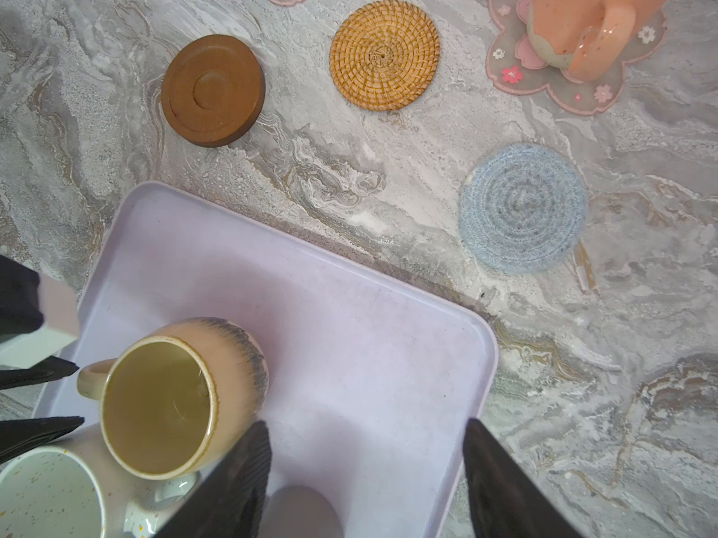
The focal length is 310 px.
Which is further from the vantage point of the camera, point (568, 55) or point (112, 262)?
point (112, 262)

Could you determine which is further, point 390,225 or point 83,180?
point 83,180

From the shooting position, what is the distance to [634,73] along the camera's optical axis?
0.885ft

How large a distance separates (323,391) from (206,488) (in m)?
0.215

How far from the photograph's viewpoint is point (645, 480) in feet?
0.789

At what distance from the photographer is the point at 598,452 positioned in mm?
247

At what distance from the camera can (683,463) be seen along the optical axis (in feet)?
0.781

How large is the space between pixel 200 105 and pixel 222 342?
0.779 feet

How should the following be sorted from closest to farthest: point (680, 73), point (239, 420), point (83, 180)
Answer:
point (239, 420)
point (680, 73)
point (83, 180)

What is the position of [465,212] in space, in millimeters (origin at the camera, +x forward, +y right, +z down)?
(273, 95, -47)

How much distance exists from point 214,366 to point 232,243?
13.0cm

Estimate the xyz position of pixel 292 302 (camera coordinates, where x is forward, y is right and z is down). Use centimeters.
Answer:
(28.9, -6.2, 2.9)

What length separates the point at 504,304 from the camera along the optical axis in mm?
267

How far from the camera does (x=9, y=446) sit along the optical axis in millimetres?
169

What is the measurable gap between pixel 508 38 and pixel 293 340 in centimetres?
33.3

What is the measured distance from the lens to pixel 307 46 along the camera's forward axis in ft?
1.033

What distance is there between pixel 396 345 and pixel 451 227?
0.111 metres

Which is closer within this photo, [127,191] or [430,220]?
[430,220]

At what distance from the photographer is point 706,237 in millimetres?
250

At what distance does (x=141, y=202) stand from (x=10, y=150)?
18.6 cm

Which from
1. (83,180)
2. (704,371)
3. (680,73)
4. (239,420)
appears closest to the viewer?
(239,420)

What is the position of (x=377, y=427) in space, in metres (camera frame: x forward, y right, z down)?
(0.269, 0.016, 0.128)

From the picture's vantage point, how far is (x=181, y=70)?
12.62 inches
